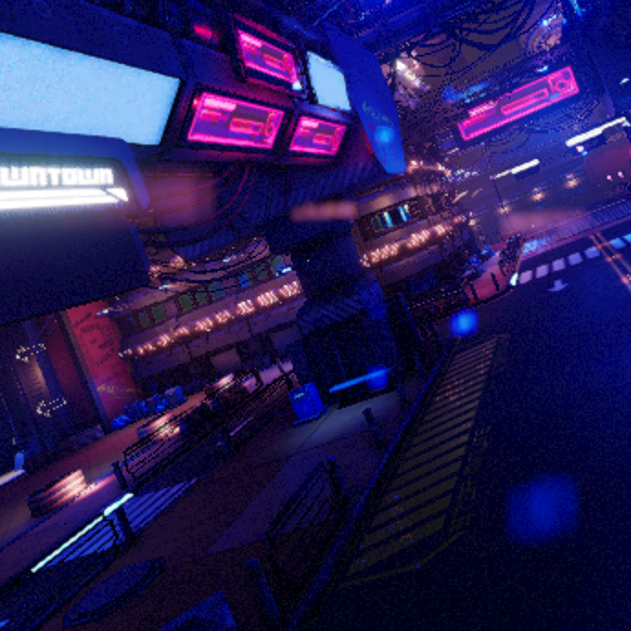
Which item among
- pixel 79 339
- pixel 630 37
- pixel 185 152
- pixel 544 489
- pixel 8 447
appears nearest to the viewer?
pixel 544 489

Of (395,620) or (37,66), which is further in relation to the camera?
(395,620)

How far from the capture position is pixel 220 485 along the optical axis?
1980cm

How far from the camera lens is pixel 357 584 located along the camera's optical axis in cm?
1096

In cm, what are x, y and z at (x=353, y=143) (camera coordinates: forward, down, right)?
(2045, -623, 142)

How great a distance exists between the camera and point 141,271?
21.1ft

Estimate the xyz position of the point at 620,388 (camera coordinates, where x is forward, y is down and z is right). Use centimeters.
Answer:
(1312, 171, 716)

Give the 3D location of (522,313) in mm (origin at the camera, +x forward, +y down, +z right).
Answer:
(24983, -104, 9169)

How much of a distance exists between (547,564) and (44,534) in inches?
779

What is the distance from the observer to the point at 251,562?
10.6 metres

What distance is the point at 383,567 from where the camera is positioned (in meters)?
11.0

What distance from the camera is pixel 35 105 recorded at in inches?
349

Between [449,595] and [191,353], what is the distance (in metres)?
36.5

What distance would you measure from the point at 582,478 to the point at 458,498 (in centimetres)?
257

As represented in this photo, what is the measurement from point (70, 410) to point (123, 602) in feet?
105

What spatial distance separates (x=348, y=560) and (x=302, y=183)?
13522 mm

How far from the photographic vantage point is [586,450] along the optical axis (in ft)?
37.0

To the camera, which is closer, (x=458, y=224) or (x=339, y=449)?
(x=339, y=449)

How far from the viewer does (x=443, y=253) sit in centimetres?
3883

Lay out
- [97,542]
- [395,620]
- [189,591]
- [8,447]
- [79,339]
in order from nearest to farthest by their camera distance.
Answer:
1. [395,620]
2. [189,591]
3. [97,542]
4. [79,339]
5. [8,447]

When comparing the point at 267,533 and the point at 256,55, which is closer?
the point at 267,533

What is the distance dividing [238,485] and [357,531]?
6.80 meters

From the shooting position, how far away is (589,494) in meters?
9.88
